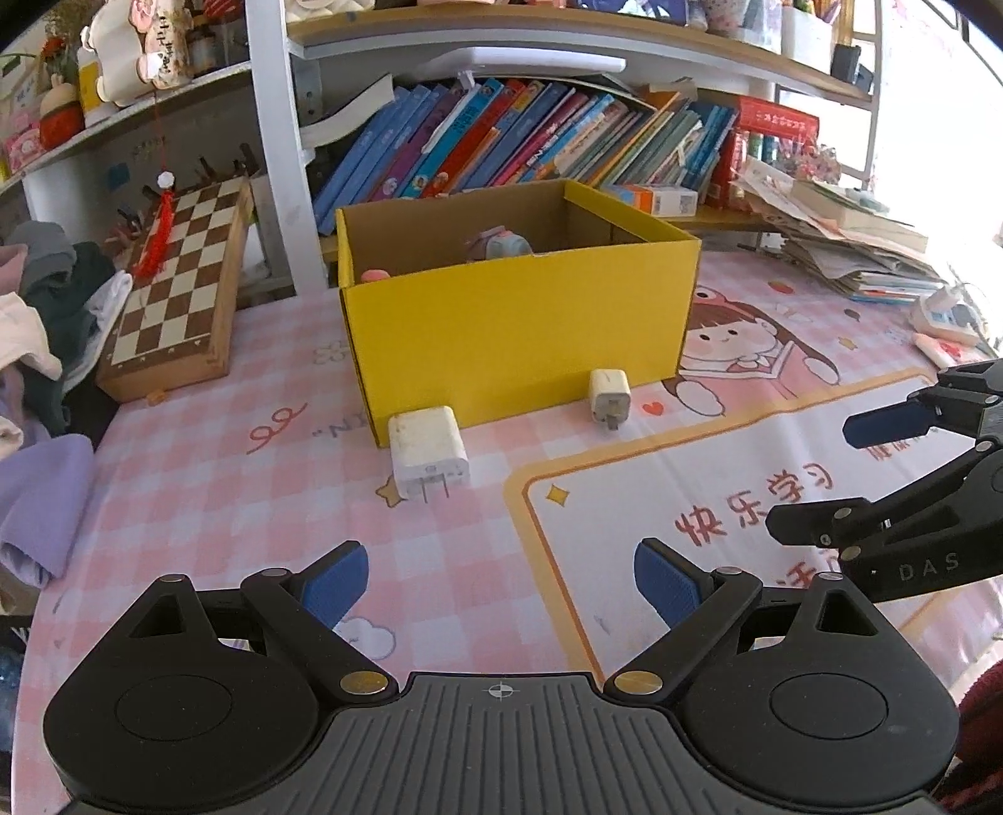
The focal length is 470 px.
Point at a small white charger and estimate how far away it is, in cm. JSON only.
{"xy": [610, 390], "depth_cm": 30.7}
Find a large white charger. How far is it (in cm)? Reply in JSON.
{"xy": [428, 453], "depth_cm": 26.7}
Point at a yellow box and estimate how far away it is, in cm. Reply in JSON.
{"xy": [514, 326], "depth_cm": 28.1}
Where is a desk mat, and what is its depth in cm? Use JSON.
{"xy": [251, 502], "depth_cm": 27.3}
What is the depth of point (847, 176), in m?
0.594
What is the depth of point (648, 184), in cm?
59.8
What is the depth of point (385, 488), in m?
0.283
